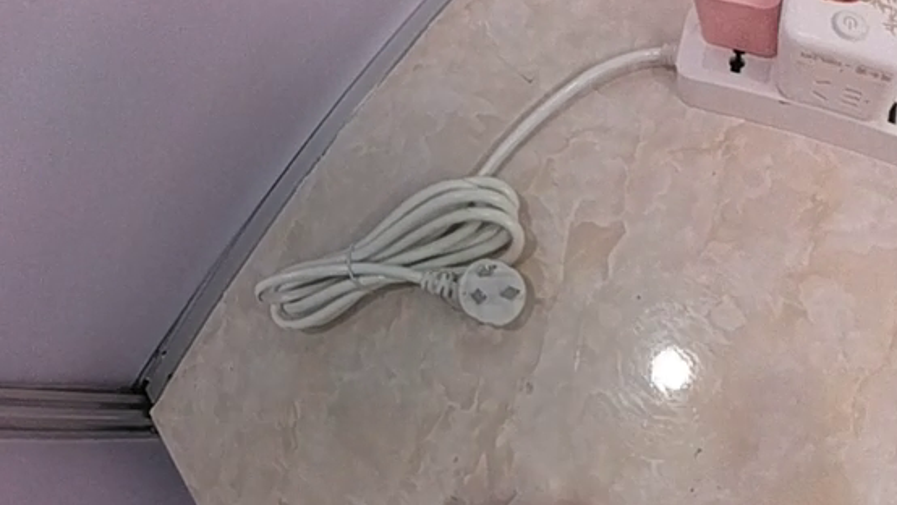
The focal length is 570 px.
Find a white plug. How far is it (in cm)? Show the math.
Pixel: (491, 287)
Edges: (493, 261), (493, 324)
Size in the image = 324 - 261 = 63 px
Physical size ≈ 3.3 cm
Depth = focal length * physical size / size in the image = 570 * 3.3 / 63 = 29.9 cm
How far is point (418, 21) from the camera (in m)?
0.373
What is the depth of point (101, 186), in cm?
31.9
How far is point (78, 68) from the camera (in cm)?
25.4
